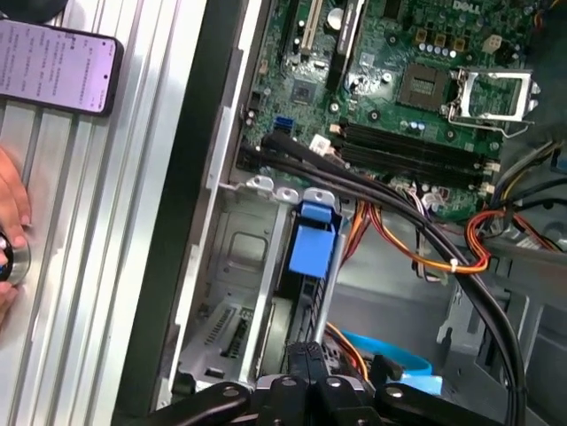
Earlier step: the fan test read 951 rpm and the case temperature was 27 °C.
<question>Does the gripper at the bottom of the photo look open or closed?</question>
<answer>It looks closed.</answer>
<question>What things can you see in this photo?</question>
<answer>There is an open computer case with a green circuit board, bundles of cables and a blue plastic part, plus a phone, part of a person's hand and a black gripper.</answer>
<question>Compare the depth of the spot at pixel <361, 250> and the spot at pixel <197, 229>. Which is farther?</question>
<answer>the spot at pixel <361, 250></answer>
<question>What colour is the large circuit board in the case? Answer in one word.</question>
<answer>Green</answer>
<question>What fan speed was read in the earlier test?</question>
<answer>The fan speed was 951 rpm.</answer>
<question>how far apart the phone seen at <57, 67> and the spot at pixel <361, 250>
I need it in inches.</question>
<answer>13.9 inches</answer>
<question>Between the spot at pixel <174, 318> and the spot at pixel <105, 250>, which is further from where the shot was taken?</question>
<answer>the spot at pixel <105, 250></answer>
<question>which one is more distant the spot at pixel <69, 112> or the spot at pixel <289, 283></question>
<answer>the spot at pixel <69, 112></answer>
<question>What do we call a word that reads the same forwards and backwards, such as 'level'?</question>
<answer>A word that reads the same forwards and backwards is called a palindrome.</answer>
